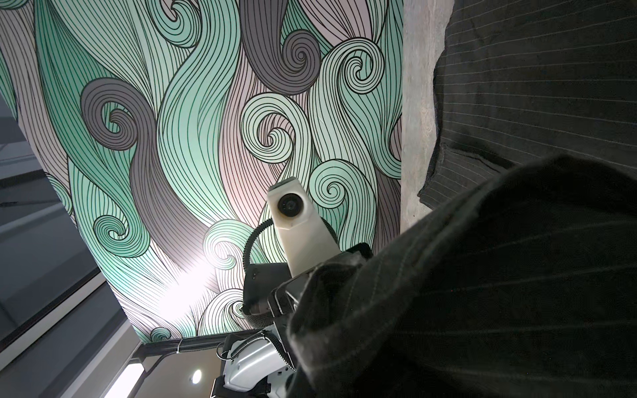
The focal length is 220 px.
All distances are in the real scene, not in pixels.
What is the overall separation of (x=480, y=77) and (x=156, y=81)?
0.671 metres

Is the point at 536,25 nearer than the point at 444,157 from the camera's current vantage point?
Yes

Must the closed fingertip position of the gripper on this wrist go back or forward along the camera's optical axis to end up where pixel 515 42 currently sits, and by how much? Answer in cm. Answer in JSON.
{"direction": "forward", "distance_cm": 12.2}

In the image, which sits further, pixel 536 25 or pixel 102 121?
pixel 102 121

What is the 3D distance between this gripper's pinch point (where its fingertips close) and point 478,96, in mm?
306

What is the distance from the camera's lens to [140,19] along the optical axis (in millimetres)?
500

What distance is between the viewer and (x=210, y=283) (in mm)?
759

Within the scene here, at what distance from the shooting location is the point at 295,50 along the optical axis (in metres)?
0.538

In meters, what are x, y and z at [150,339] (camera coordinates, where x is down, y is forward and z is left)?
(0.515, 0.855, 0.672)

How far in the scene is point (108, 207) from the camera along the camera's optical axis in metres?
0.652

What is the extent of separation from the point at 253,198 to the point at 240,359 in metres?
0.386

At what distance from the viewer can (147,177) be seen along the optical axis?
2.041 feet

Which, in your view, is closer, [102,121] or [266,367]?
[266,367]

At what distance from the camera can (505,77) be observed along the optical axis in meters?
0.231

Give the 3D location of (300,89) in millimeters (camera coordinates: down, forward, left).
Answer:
(-252, 566, 63)

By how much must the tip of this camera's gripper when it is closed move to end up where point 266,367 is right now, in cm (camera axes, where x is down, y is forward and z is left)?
(20.7, 26.2, 9.3)

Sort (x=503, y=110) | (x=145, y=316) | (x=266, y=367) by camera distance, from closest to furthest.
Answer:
(x=503, y=110), (x=266, y=367), (x=145, y=316)

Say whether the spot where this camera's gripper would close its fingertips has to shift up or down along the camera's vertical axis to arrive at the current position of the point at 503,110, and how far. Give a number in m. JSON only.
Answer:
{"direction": "up", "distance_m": 0.136}

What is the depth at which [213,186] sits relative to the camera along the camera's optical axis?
0.639 m

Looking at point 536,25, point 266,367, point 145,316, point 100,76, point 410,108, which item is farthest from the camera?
point 145,316

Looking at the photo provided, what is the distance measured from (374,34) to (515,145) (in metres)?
0.444

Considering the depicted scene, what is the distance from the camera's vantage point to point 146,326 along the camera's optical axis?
0.828 metres

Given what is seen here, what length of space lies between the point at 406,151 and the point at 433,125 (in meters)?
0.147

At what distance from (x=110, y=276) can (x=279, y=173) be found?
0.669m

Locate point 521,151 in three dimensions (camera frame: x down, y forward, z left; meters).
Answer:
(-0.041, 0.219, -0.193)

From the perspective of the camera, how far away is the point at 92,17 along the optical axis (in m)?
0.497

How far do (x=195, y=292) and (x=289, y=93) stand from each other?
694 mm
